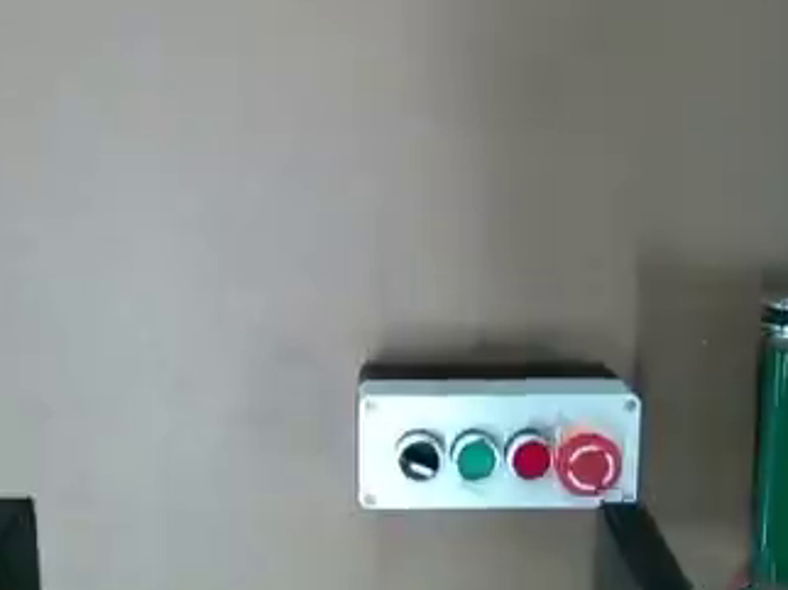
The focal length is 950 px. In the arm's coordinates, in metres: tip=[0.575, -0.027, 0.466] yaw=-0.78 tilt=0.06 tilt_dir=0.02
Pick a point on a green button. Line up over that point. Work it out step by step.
Green button: at (475, 451)
Going straight down, the gripper lands at: (345, 224)
Offset right in the picture ≈ 0.076 m
Offset up in the picture ≈ -0.128 m
Picture right, in the arm's axes = (cos(yaw), sin(yaw)) = (cos(-0.78), sin(-0.78)) = (0.711, -0.703)
Picture up, in the arm's axes = (-sin(yaw), cos(yaw)) = (0.703, 0.711)
Move = offset right × picture right + offset up × picture up = 0.076 × (0.711, -0.703) + (-0.128) × (0.703, 0.711) = (-0.036, -0.144) m
Goal = tip + move = (0.575, -0.027) + (-0.036, -0.144) = (0.539, -0.171) m
Distance to move = √((-0.036)² + (-0.144)²) = 0.148 m
Lined up already (within 0.02 m)? 0.148 ≥ 0.02, so no
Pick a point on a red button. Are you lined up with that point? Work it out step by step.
Red button: at (591, 463)
Going straight down, the gripper lands at: (345, 224)
Offset right in the picture ≈ 0.144 m
Offset up in the picture ≈ -0.134 m
Picture right, in the arm's axes = (cos(yaw), sin(yaw)) = (cos(-0.78), sin(-0.78)) = (0.711, -0.703)
Picture up, in the arm's axes = (-sin(yaw), cos(yaw)) = (0.703, 0.711)
Move = offset right × picture right + offset up × picture up = 0.144 × (0.711, -0.703) + (-0.134) × (0.703, 0.711) = (0.008, -0.197) m
Goal = tip + move = (0.575, -0.027) + (0.008, -0.197) = (0.583, -0.224) m
Distance to move = √(0.008² + (-0.197)²) = 0.197 m
Lined up (within 0.02 m)? 0.197 ≥ 0.02, so no
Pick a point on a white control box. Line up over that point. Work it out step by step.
White control box: at (529, 441)
Going straight down, the gripper lands at: (345, 224)
Offset right in the picture ≈ 0.109 m
Offset up in the picture ≈ -0.123 m
Picture right, in the arm's axes = (cos(yaw), sin(yaw)) = (cos(-0.78), sin(-0.78)) = (0.711, -0.703)
Picture up, in the arm's axes = (-sin(yaw), cos(yaw)) = (0.703, 0.711)
Move = offset right × picture right + offset up × picture up = 0.109 × (0.711, -0.703) + (-0.123) × (0.703, 0.711) = (-0.009, -0.164) m
Goal = tip + move = (0.575, -0.027) + (-0.009, -0.164) = (0.566, -0.191) m
Distance to move = √((-0.009)² + (-0.164)²) = 0.164 m
Lined up already (within 0.02 m)? 0.164 ≥ 0.02, so no
